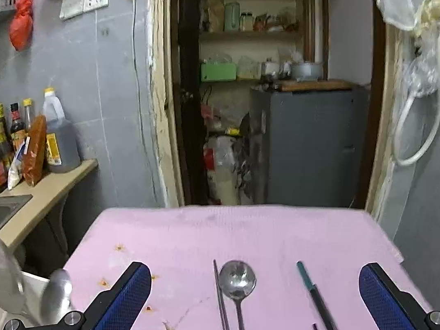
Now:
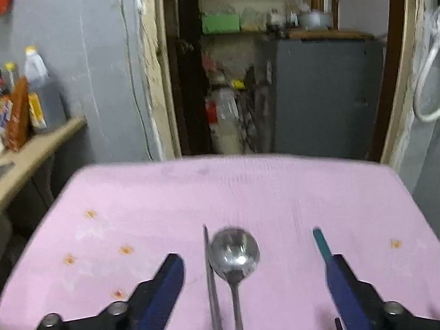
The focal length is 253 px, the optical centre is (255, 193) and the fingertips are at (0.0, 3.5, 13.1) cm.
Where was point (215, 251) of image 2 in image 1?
[223, 277]
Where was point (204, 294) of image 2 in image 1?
[215, 308]
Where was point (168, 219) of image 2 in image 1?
[185, 254]
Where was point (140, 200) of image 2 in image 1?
[160, 238]
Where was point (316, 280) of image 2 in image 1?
[299, 299]
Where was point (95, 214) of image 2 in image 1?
[122, 248]
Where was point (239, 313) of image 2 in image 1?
[242, 322]
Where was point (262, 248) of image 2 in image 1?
[258, 276]
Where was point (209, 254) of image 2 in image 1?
[218, 280]
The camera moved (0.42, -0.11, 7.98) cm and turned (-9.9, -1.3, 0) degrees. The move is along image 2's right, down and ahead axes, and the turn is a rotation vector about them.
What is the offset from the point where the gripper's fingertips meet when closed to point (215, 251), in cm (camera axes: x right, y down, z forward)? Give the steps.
Same point in image 1: (223, 277)
Lens distortion: too large to triangulate
Depth by eye: about 20.0 cm
Right of the camera = (x - centre x) * depth / focal length = (215 - 255) * 20.0 / 253 = -3.2 cm
Down from the camera = (y - centre y) * depth / focal length = (251 - 193) * 20.0 / 253 = 4.6 cm
Offset = (right, down, depth) - fingertips = (-3.2, 4.6, 20.0) - (0.0, 3.5, 13.1) = (-3.2, 1.1, 6.9) cm
Between the fingers? no
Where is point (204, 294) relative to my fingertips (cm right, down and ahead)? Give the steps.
Same point in image 1: (215, 308)
Lens distortion: too large to triangulate
Depth by eye: about 18.5 cm
Right of the camera: about -4.0 cm
Down from the camera: about 8.0 cm
Offset = (right, down, depth) - fingertips = (-4.0, 8.0, 18.5) - (0.0, 3.5, 13.1) = (-4.0, 4.5, 5.4) cm
Between the fingers? no
